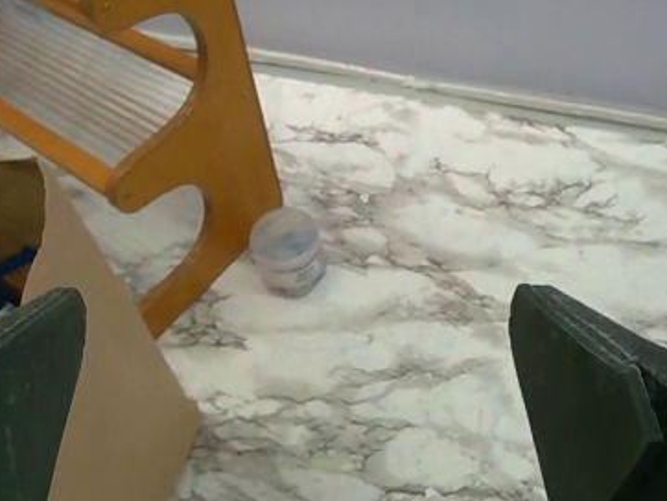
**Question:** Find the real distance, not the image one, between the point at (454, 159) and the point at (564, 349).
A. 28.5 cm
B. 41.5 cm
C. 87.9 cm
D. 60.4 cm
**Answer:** D

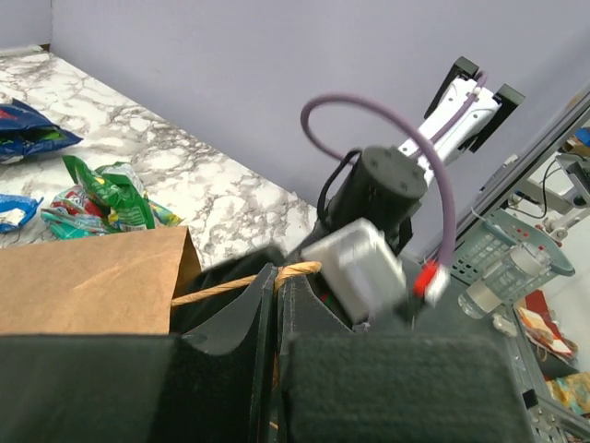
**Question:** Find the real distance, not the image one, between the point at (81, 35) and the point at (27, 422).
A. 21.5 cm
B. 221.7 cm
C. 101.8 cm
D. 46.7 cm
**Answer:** C

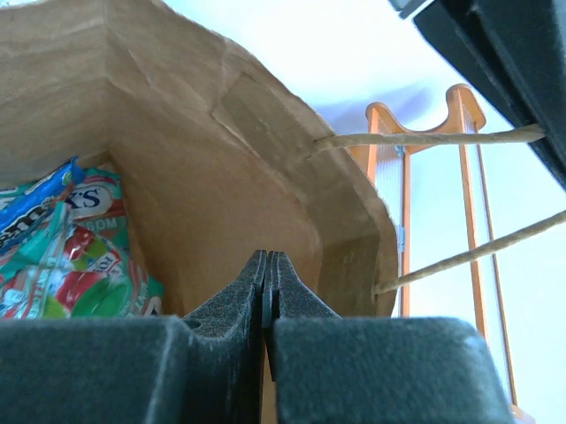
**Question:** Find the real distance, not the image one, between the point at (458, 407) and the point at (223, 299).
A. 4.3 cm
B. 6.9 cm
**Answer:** B

